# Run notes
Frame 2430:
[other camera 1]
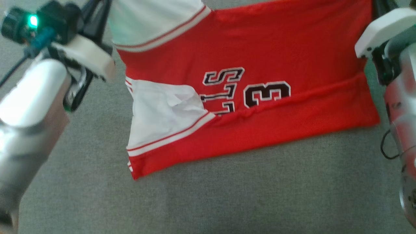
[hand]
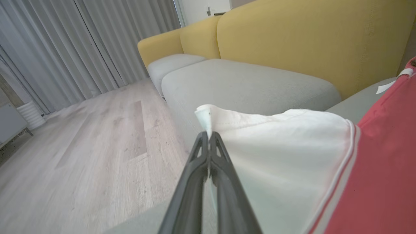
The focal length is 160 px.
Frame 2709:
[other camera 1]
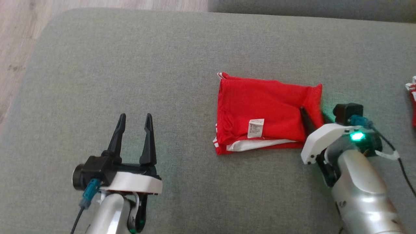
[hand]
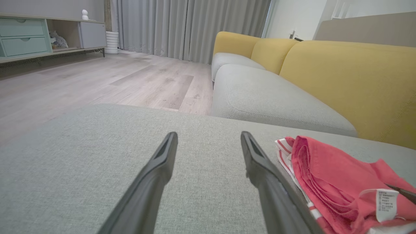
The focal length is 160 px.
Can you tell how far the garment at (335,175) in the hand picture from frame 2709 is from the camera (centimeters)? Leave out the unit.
19
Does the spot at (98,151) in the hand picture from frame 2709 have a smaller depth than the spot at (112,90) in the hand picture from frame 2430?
yes
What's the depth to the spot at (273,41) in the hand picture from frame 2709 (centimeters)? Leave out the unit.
187
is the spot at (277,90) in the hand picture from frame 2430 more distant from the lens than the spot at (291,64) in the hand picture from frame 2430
no
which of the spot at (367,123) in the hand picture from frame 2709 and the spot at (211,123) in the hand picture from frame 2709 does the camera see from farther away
spot at (367,123) in the hand picture from frame 2709
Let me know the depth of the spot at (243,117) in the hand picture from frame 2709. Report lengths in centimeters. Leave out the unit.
57
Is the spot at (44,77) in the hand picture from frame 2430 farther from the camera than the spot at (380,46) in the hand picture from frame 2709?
yes
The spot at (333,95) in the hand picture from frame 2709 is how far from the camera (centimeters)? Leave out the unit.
84
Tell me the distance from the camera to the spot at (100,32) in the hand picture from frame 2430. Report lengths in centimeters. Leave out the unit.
267
